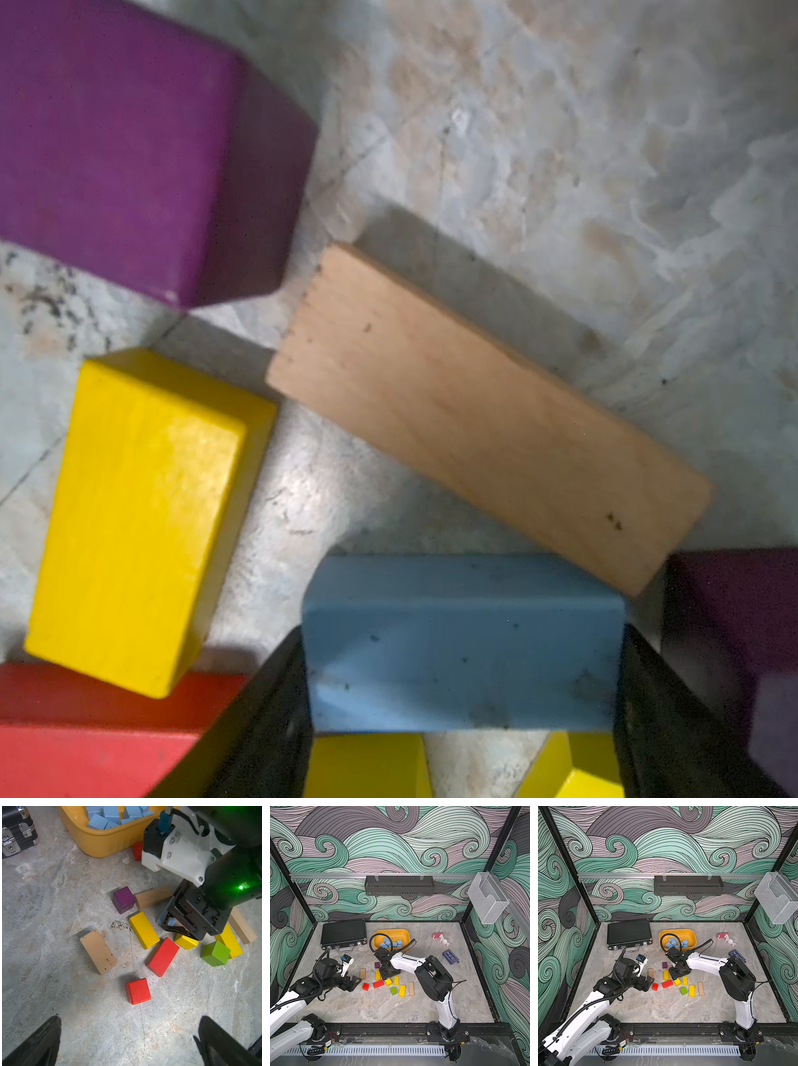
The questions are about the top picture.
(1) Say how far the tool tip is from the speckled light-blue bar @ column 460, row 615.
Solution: 0.018 m
